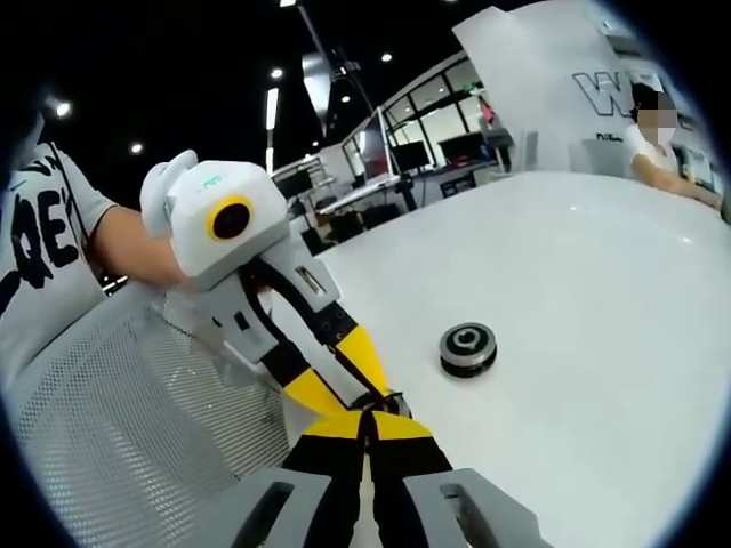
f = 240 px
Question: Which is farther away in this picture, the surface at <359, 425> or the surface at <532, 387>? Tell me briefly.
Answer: That would be the surface at <532, 387>.

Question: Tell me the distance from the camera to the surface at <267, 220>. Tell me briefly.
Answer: 13 cm, roughly.

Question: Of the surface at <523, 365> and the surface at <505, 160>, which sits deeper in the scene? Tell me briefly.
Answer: The surface at <505, 160> lies farther out.

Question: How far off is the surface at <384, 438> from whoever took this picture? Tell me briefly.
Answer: The depth is 8 cm.

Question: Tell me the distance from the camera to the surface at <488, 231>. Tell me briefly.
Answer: Close to 36 cm.

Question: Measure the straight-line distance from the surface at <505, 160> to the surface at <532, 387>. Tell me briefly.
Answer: I'd say 225 cm.

